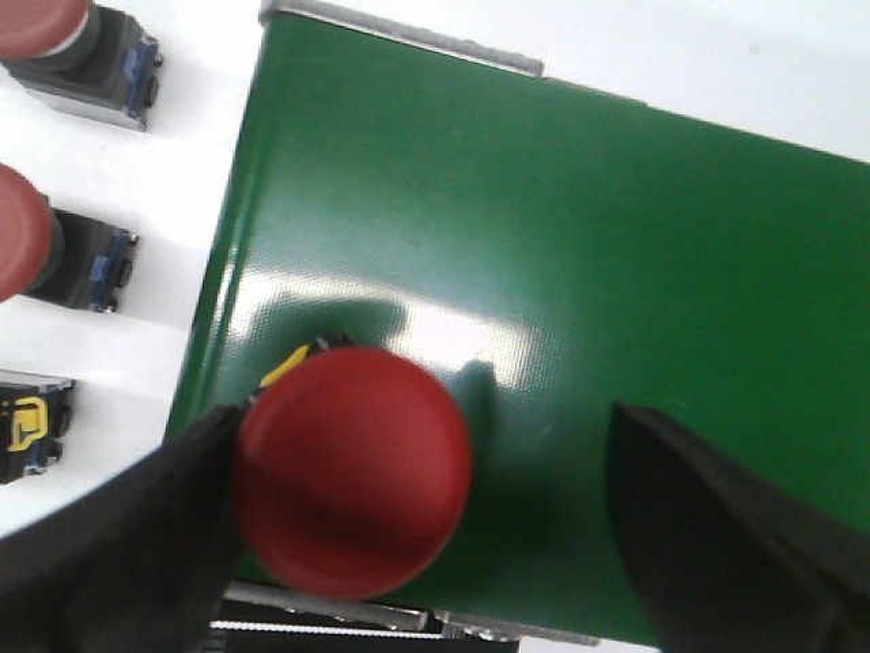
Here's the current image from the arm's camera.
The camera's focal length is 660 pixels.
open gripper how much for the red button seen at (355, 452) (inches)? I'd put it at 1.5 in.
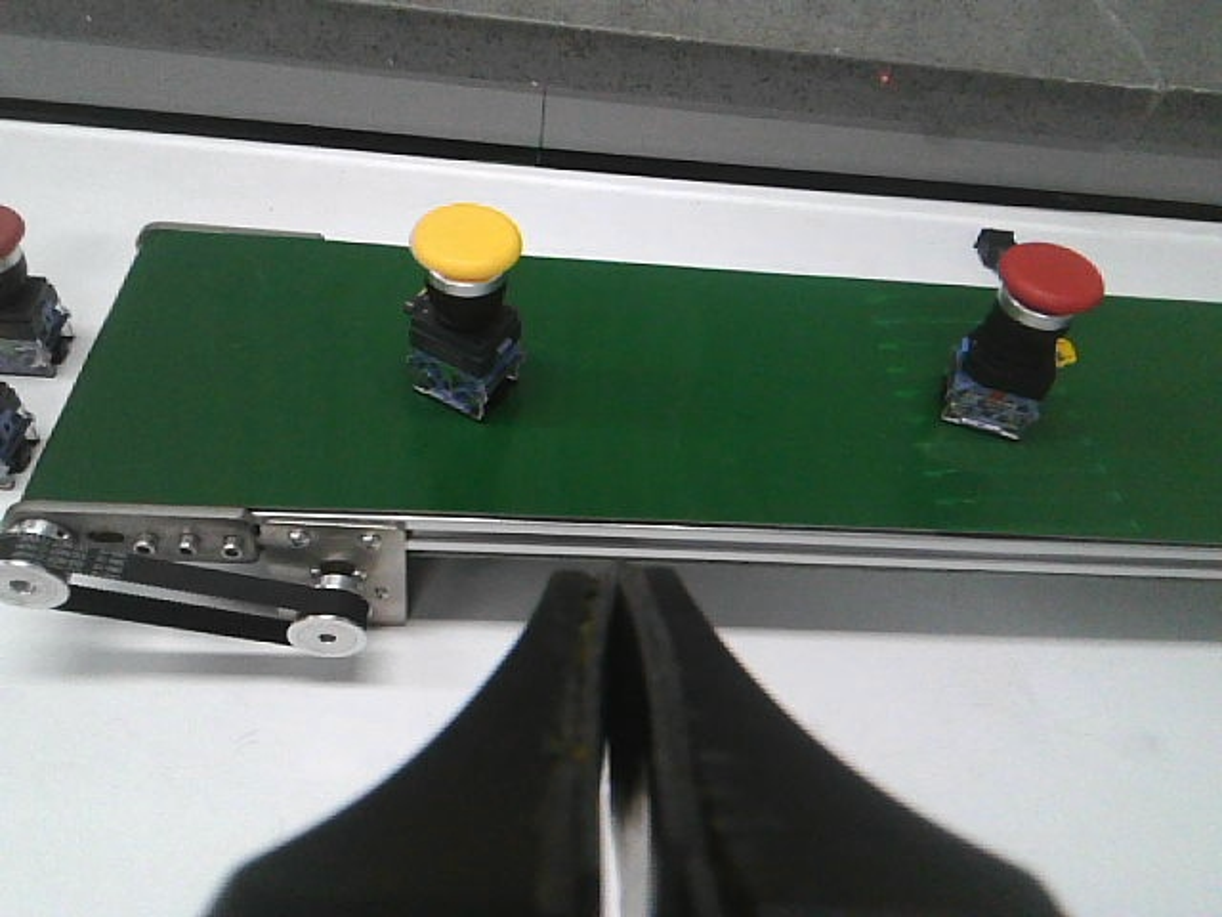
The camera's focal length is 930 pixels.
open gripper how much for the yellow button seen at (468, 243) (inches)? I'd put it at 1.5 in.
